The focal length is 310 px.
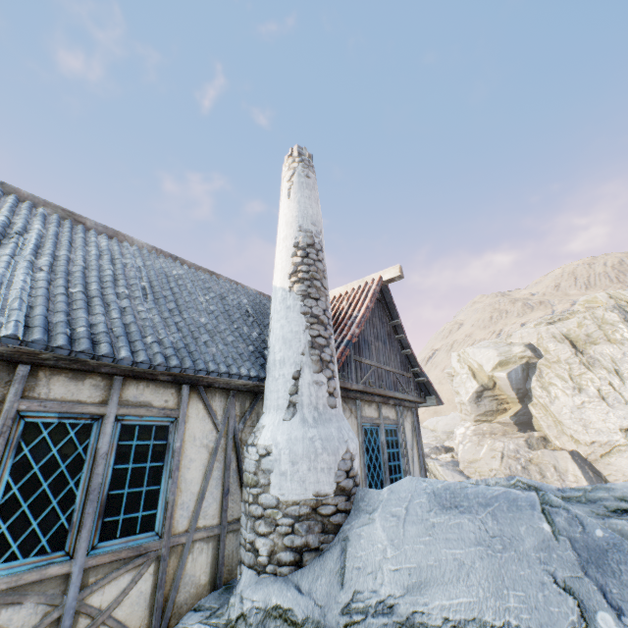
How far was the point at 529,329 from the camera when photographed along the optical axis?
33250 mm

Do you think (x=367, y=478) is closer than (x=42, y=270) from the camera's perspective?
No

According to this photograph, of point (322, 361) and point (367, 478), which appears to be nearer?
point (322, 361)

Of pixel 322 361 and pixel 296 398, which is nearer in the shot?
pixel 296 398

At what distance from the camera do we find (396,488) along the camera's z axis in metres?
4.10

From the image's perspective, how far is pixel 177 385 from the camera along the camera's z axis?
4.29 meters

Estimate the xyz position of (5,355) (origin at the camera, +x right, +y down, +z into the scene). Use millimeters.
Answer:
(-2977, 402, 3029)

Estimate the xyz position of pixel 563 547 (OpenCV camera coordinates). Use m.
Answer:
(2.40, 2.24, 3.02)

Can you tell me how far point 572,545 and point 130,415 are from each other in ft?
15.9

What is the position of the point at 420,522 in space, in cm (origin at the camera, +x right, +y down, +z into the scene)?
(120, 234, 353)

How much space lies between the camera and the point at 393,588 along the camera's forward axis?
3.03m

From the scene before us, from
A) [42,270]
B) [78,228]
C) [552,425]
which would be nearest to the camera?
[42,270]

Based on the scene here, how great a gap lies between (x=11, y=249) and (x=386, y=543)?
18.3 ft

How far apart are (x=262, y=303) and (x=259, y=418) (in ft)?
12.2

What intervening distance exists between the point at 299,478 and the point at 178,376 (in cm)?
204

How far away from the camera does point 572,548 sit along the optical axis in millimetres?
3012

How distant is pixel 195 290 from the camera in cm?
639

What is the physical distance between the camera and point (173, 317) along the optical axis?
4.98 metres

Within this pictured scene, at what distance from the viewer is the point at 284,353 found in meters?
4.81

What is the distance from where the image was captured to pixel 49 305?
3.43 metres

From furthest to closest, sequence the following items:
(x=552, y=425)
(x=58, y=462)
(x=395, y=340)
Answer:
(x=552, y=425) → (x=395, y=340) → (x=58, y=462)

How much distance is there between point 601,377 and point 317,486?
32603 millimetres

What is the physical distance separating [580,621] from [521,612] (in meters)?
0.41
